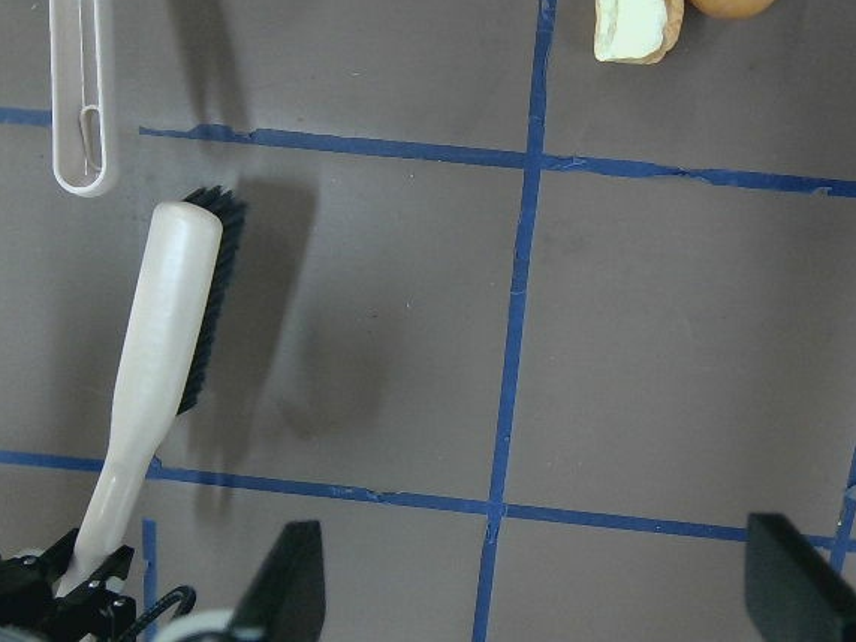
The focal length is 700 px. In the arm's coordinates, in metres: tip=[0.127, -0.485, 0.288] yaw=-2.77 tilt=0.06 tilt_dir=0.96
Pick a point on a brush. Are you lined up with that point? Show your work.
Brush: at (193, 231)
Going straight down, the gripper lands at: (520, 306)
Gap right in the image ≈ -0.186 m
Gap up in the image ≈ 0.056 m
Image right, in the arm's axes = (cos(yaw), sin(yaw)) = (cos(-2.77), sin(-2.77)) = (-0.932, -0.363)
Image up, in the arm's axes = (-sin(yaw), cos(yaw)) = (0.363, -0.932)
Move = gap right · image right + gap up · image up = -0.186 · (-0.932, -0.363) + 0.056 · (0.363, -0.932) = (0.194, 0.015) m
Goal = tip + move = (0.127, -0.485) + (0.194, 0.015) = (0.321, -0.470) m
Distance to move = √(0.194² + 0.015²) = 0.195 m
Lined up (within 0.02 m)? 0.195 ≥ 0.02, so no
